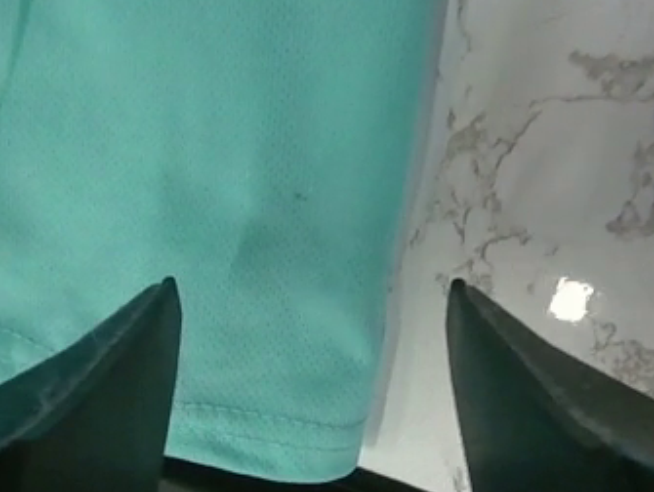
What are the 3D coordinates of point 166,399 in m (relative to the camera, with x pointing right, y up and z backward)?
(-0.028, -0.027, -0.137)

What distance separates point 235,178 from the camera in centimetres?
17.2

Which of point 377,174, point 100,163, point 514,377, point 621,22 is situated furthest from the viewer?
point 100,163

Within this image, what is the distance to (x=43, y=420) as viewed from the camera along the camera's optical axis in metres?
0.08

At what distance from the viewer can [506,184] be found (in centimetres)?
15.4

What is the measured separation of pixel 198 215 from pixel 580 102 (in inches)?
3.47

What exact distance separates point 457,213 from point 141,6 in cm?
8.1

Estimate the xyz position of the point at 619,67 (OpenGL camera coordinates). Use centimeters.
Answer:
(5.4, 3.3, -13.8)

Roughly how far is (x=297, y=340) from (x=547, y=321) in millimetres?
58

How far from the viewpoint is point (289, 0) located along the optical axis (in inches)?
5.93

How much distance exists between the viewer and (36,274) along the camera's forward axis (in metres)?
0.19

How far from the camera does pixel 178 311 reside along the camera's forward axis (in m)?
0.15

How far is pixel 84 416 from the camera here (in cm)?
9.1

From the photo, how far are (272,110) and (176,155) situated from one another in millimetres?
27

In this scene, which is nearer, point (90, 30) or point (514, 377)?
point (514, 377)

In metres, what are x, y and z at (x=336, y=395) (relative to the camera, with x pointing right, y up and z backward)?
(0.002, -0.035, -0.185)

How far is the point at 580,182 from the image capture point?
14.9 cm

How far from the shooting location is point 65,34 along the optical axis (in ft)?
0.56

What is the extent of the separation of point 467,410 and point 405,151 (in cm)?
5.4

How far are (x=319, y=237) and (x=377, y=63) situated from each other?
41mm

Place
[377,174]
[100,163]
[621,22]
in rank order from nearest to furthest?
[621,22] < [377,174] < [100,163]

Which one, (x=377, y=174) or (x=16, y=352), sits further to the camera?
(x=16, y=352)

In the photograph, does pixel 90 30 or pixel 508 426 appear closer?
pixel 508 426
